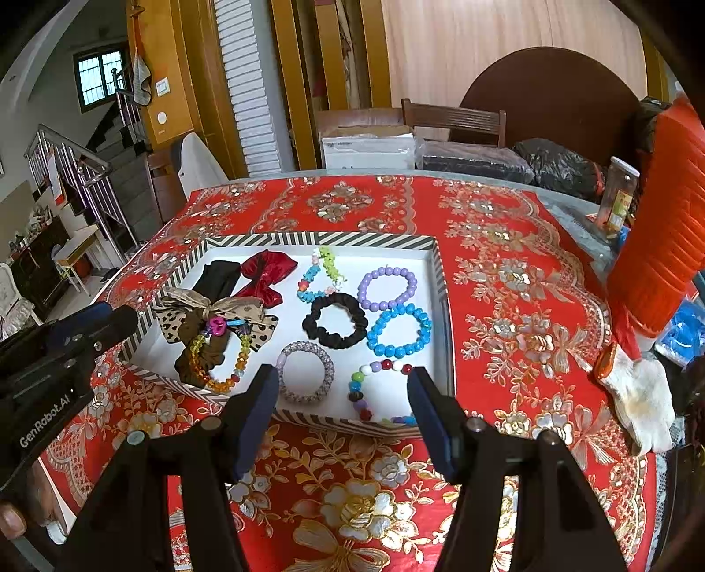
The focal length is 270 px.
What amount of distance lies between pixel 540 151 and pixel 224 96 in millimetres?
1266

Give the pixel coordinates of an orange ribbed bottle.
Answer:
(661, 229)

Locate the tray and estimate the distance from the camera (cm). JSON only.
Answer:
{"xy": [434, 282], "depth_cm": 28.6}

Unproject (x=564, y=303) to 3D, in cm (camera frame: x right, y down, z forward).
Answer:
(28.1, 0.3, 25.3)

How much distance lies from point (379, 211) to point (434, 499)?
1.370ft

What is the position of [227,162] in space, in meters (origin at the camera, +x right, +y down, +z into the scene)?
(-0.544, -0.666, 1.091)

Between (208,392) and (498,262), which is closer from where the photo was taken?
(208,392)

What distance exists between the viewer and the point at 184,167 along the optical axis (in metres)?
0.99

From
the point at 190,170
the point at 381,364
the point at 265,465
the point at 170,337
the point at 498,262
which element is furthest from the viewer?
the point at 190,170

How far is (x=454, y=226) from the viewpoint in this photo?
1.279 ft

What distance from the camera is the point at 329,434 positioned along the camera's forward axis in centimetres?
19.5

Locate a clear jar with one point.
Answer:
(619,194)

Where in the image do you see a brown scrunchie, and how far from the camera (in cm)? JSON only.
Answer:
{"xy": [204, 357], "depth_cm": 23.5}

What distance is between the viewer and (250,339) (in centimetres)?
26.2

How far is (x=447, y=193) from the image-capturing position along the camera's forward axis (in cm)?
48.0

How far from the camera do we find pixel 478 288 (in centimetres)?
29.0

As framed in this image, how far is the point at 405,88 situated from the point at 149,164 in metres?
1.30

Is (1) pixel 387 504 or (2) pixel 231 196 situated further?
(2) pixel 231 196

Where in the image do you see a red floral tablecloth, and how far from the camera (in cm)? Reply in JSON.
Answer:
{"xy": [507, 273], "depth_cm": 30.3}

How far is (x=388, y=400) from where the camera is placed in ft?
0.68

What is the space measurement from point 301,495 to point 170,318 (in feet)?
0.76

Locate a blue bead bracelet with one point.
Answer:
(400, 331)

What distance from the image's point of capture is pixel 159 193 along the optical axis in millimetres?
1101
